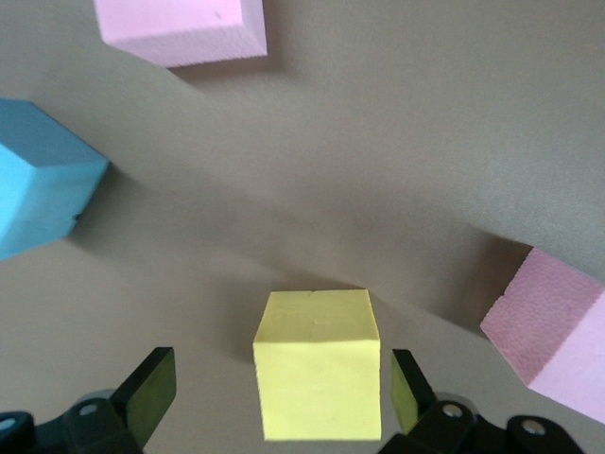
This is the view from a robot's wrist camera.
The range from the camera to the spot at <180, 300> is 24 cm.
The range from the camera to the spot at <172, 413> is 27 cm.
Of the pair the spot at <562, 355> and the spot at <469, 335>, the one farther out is the spot at <469, 335>.
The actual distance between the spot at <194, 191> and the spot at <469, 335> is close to 20 cm.
